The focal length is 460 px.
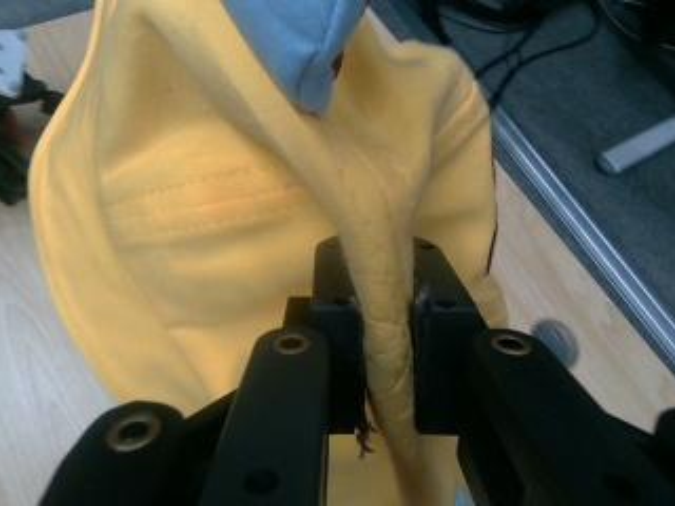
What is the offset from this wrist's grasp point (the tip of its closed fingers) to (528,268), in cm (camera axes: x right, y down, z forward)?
(18.2, 0.9, 34.3)

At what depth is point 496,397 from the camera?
0.203 feet

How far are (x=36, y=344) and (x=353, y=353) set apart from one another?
0.367m

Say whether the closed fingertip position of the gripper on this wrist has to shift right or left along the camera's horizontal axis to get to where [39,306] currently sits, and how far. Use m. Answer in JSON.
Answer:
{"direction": "left", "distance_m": 0.247}

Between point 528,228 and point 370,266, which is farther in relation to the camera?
point 528,228

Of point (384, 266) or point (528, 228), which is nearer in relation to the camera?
point (384, 266)

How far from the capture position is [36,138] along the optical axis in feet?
1.322

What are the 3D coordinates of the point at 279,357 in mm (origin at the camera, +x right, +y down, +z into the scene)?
(-9, 15, 68)

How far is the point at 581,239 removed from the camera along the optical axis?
47.65 inches

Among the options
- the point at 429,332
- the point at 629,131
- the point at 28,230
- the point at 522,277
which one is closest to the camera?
the point at 429,332

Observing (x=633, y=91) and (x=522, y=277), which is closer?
(x=522, y=277)

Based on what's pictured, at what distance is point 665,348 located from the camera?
112.1 cm

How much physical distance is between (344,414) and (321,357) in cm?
2.0

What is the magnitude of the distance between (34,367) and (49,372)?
0.012 m

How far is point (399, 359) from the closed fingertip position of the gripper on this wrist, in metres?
0.033

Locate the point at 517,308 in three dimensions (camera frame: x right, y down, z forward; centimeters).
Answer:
(17.0, 5.3, 43.7)

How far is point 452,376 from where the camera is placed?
0.079 metres

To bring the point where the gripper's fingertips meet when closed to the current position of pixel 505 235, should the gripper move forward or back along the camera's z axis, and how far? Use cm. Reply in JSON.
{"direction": "forward", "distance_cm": 35.3}

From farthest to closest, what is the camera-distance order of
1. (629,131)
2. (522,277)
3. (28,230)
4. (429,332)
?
(629,131), (522,277), (28,230), (429,332)

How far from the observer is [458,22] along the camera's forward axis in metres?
1.465

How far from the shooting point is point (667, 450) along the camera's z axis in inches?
2.18

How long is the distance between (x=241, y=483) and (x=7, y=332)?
0.397 metres

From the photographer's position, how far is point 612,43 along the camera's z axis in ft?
5.071

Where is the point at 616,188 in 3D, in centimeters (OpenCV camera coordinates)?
(78.7, -18.2, 130.1)

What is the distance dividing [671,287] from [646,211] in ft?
0.728

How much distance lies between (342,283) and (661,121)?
1736 millimetres

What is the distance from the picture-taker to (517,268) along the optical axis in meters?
0.453
